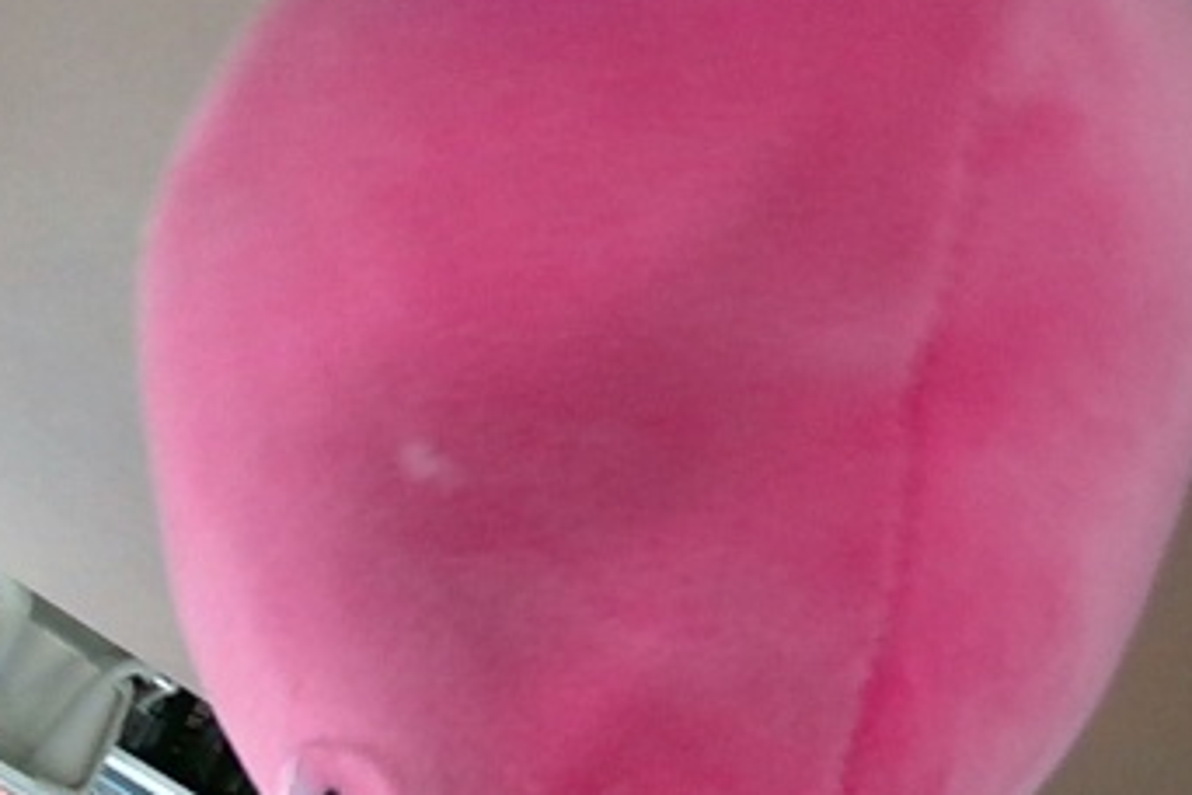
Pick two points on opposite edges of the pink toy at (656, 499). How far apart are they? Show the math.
Actual span: about 12.5 cm
Opposite edges: (149, 330), (1118, 653)
Span in the image = sqrt((1118 - 149)^2 + (653 - 330)^2) = 1021 px
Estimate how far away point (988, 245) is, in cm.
15.3
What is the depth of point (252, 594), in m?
0.149
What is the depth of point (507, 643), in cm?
13.8
